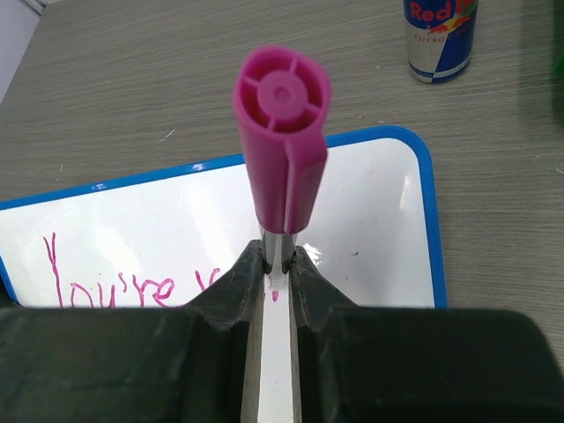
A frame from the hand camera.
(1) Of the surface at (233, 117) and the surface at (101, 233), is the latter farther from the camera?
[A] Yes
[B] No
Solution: B
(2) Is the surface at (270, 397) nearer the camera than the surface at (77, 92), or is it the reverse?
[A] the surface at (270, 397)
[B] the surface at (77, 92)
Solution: A
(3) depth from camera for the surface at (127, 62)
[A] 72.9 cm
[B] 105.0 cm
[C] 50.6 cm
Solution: C
